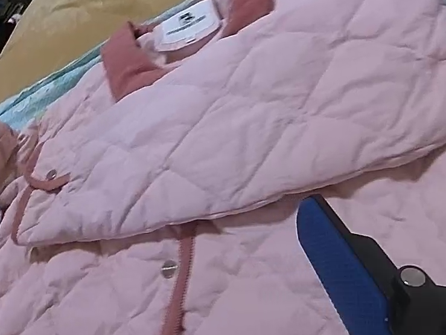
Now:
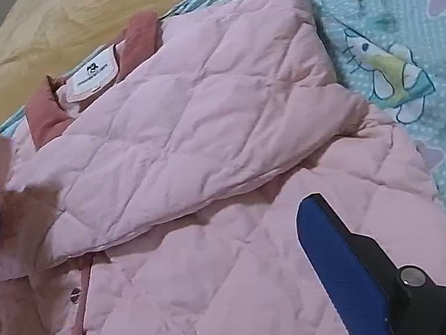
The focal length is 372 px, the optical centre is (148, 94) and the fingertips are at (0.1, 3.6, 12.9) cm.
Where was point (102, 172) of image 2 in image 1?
[224, 128]
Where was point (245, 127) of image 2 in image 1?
[400, 97]
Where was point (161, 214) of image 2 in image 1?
[305, 182]
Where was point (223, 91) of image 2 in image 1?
[372, 56]
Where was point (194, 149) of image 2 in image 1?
[343, 113]
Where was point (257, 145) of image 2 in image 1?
[416, 117]
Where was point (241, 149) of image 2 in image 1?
[397, 119]
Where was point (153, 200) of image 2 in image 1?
[295, 165]
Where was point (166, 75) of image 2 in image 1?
[299, 32]
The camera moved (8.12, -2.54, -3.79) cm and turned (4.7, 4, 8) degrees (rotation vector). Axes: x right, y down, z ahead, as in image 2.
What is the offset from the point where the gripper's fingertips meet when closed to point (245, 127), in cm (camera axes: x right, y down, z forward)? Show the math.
Match in image 1: (400, 97)
Lens distortion: too large to triangulate
Depth by eye ≈ 24.8 cm
Right of the camera ≈ 6.7 cm
Down from the camera ≈ 2.2 cm
Offset = (right, down, depth) − fingertips = (6.7, 2.2, 24.8) − (0.1, 3.6, 12.9) = (6.6, -1.4, 11.9) cm
Is that point where the fingertips would close? no
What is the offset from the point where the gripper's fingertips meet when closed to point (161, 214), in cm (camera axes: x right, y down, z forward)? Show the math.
Match in image 1: (305, 182)
Lens distortion: too large to triangulate
Depth by eye ≈ 25.1 cm
Right of the camera ≈ 0.9 cm
Down from the camera ≈ 8.4 cm
Offset = (right, down, depth) − fingertips = (0.9, 8.4, 25.1) − (0.1, 3.6, 12.9) = (0.8, 4.8, 12.2) cm
Is that point where the fingertips would close? no
